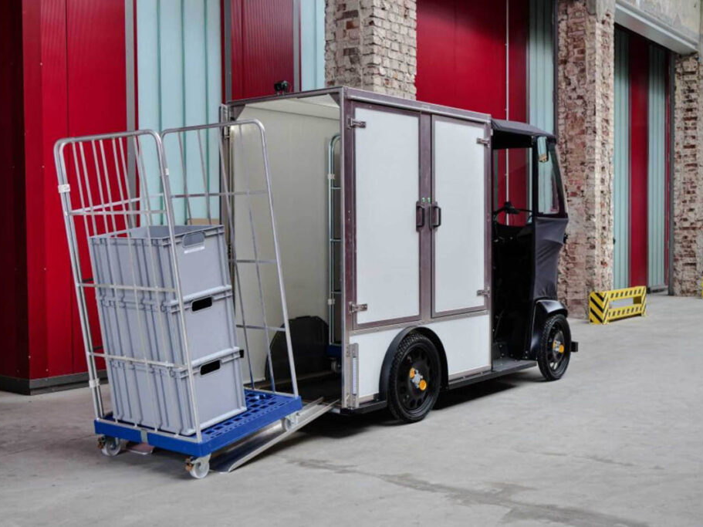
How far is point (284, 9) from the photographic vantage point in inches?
366

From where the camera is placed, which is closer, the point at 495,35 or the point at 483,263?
the point at 483,263

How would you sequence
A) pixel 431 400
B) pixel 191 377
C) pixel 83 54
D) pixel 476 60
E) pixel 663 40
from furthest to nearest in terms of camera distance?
1. pixel 663 40
2. pixel 476 60
3. pixel 83 54
4. pixel 431 400
5. pixel 191 377

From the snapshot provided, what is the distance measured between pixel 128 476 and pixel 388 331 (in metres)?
2.05

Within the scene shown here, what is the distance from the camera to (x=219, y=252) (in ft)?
17.0

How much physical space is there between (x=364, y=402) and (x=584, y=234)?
28.4 feet

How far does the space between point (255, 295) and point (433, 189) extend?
1563mm

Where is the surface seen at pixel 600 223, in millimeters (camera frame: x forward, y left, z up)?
(13731, -3932, 633)

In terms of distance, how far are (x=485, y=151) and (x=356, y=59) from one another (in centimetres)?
225

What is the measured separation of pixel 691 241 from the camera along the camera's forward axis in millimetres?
18620

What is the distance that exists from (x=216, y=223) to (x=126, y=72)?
163cm

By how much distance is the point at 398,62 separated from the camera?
8.99 meters

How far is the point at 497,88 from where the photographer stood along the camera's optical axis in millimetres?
13701

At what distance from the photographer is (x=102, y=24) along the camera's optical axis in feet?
25.4

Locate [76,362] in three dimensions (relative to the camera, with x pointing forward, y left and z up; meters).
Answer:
(7.60, 2.43, -0.87)

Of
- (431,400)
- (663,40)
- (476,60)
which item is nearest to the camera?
(431,400)

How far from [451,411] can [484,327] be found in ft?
2.62

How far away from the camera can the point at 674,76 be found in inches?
744

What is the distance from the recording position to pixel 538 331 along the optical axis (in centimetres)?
783

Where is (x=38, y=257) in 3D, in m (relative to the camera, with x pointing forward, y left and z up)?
(7.32, 2.67, 0.05)

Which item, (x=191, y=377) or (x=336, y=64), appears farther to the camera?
(x=336, y=64)

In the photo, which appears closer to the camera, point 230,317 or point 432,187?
point 230,317

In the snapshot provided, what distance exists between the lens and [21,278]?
24.0 ft
